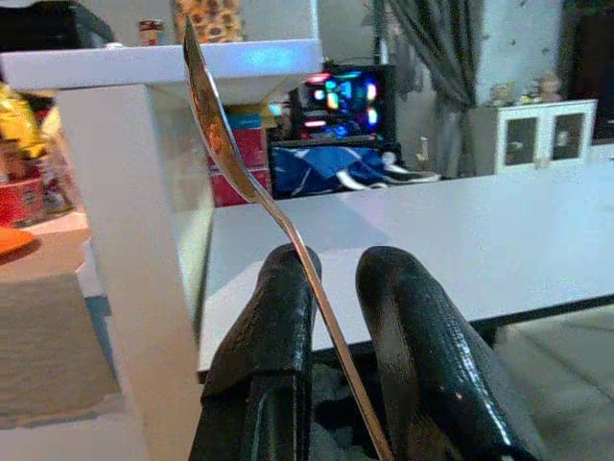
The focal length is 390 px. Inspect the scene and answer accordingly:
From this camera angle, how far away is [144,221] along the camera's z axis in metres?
0.487

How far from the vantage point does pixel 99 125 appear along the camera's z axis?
0.451 metres

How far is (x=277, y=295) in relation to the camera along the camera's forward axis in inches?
3.00

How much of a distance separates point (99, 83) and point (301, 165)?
0.803 meters

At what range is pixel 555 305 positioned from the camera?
1.623 feet

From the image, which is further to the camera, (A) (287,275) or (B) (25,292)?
(B) (25,292)

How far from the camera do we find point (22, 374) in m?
0.517

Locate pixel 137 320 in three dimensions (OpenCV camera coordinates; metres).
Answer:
(-0.233, 0.121, 0.520)

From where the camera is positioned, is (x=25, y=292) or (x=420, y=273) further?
(x=25, y=292)

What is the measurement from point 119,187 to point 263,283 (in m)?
0.454

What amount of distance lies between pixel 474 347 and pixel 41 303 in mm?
571

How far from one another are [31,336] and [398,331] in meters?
0.587

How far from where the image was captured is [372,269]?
89 mm

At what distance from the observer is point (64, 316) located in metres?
0.500

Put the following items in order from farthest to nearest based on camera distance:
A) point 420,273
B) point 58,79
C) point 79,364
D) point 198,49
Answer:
point 79,364 → point 58,79 → point 198,49 → point 420,273

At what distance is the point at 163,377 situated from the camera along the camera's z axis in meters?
0.550

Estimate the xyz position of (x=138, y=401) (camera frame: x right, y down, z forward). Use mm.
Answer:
(-249, 247, 557)
